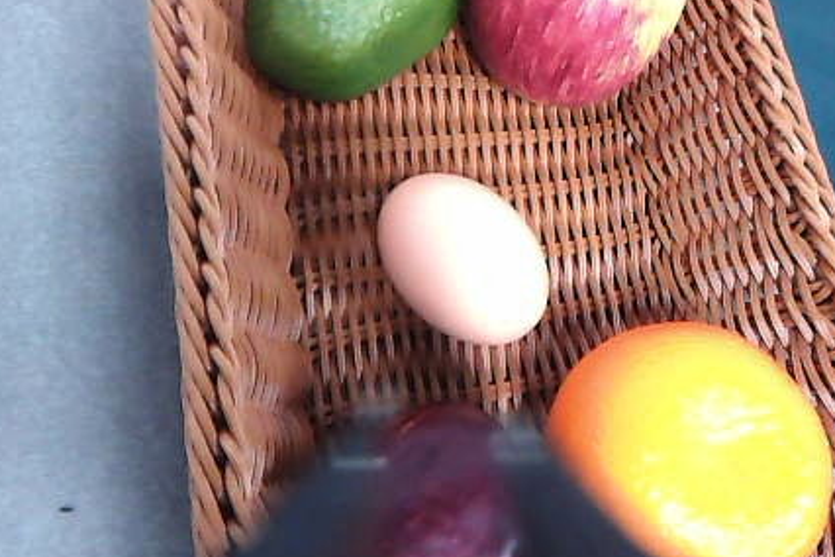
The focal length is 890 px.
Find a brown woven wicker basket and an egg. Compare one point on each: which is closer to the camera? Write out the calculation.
Brown woven wicker basket: at (675, 197), depth ≈ 31.5 cm
Egg: at (461, 255), depth ≈ 25.9 cm
Comparison: 25.9 < 31.5
Closer: egg
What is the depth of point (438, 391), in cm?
28.3
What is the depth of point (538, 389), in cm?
29.1
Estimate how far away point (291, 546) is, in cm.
8.8
